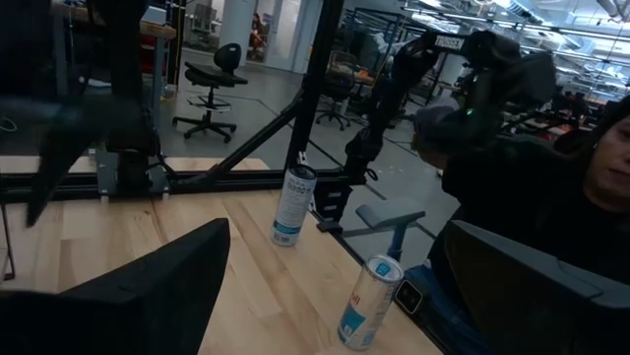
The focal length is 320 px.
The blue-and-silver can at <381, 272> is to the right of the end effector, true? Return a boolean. true
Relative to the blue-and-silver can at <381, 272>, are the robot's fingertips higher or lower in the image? In the image, the robot's fingertips appear higher than the blue-and-silver can at <381, 272>.
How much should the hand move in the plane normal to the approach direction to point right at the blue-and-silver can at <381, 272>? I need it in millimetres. Move 72 millimetres right and 197 millimetres down.
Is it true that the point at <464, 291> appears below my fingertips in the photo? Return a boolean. True.
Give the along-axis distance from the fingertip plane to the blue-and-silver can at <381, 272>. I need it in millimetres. About 250 millimetres, forward only.
